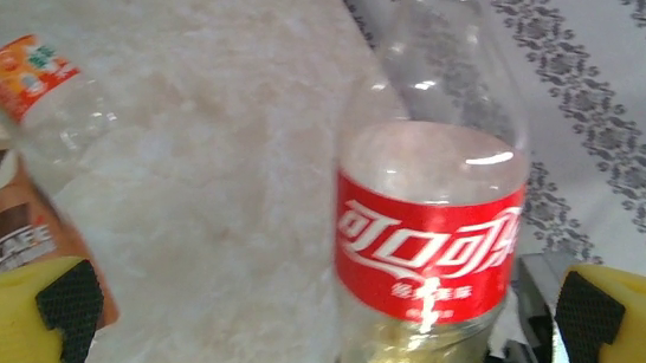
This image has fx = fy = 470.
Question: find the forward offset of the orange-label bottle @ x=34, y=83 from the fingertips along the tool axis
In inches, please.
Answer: approximately 8.8in

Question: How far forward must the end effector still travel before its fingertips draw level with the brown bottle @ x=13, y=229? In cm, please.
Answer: approximately 14.3cm

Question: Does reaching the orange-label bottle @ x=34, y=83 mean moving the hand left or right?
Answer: left

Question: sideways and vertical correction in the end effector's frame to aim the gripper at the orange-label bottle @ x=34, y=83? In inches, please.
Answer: 7.9in left and 1.9in down

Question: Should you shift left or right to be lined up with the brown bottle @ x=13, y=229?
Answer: left

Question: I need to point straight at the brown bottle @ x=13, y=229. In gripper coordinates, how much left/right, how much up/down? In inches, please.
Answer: 7.3in left and 4.2in down

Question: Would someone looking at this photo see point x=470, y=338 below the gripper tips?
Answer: yes

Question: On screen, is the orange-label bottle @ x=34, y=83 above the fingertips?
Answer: yes

